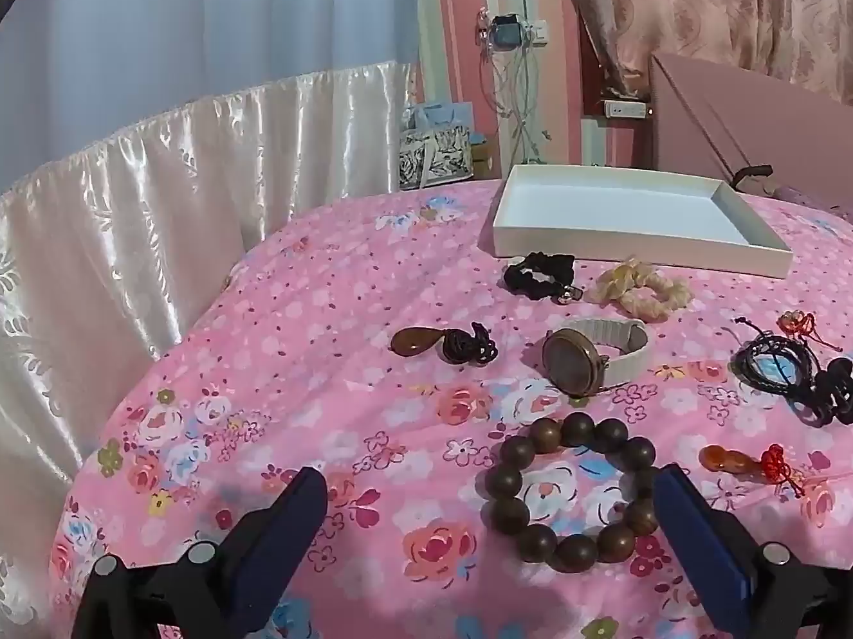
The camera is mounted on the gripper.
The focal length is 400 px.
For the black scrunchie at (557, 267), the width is 6.3 cm.
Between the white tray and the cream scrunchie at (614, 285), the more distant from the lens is the white tray.
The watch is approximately 6.8 cm in width.
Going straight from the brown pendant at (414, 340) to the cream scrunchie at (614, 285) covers 16.8 cm.
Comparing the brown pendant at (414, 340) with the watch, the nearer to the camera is the watch.
